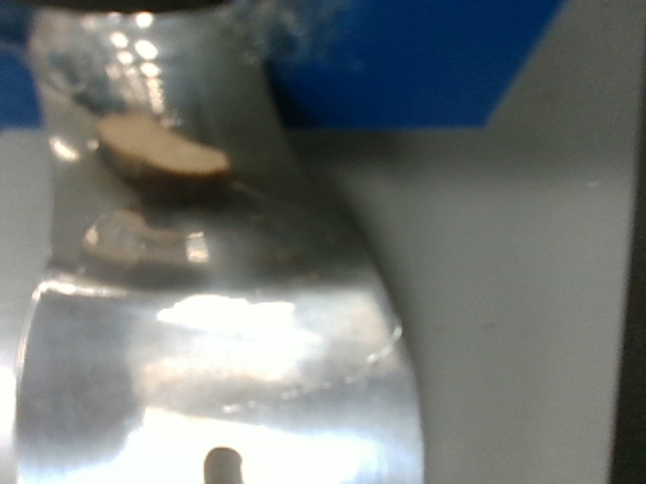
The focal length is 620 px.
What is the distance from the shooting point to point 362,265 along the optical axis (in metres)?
0.08

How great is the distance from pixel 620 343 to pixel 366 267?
0.04 m

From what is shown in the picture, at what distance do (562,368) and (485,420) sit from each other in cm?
1.5

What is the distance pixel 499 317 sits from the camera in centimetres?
9.1

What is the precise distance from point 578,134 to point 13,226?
8.0 centimetres

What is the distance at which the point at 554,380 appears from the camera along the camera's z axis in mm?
94

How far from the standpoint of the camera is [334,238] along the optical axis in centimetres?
8.1

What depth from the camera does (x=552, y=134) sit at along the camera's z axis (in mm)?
94

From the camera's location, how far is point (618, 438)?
9.6cm

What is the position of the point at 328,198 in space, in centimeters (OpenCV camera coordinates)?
(-0.1, -0.6, 8.3)

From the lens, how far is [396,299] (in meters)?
0.09

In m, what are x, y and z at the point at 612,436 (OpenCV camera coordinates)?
(0.043, 0.030, 0.096)

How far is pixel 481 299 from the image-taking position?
91mm

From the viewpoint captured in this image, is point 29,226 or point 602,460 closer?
point 29,226

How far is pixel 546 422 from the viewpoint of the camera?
93 millimetres

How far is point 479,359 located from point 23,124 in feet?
0.22

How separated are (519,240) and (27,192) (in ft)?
0.22

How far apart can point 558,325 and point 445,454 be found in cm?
2.6

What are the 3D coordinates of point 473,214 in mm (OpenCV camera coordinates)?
(21, -4, 91)
